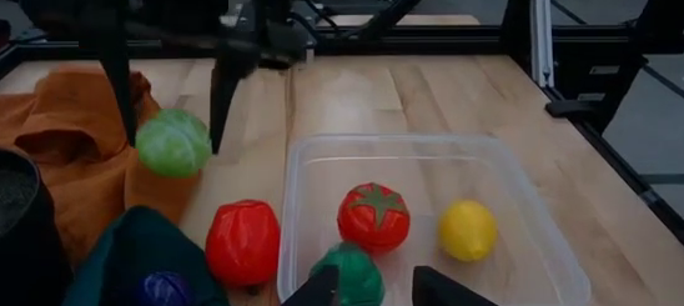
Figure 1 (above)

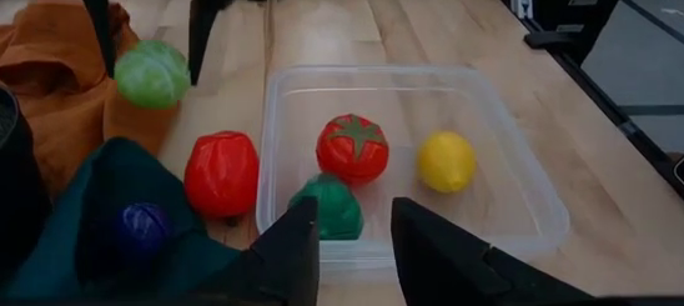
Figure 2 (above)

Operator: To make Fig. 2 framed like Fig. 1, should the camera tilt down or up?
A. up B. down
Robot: A. up
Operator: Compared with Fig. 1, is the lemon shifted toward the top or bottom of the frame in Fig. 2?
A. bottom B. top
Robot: B. top
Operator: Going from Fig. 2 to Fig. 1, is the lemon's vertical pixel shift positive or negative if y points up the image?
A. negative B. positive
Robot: A. negative
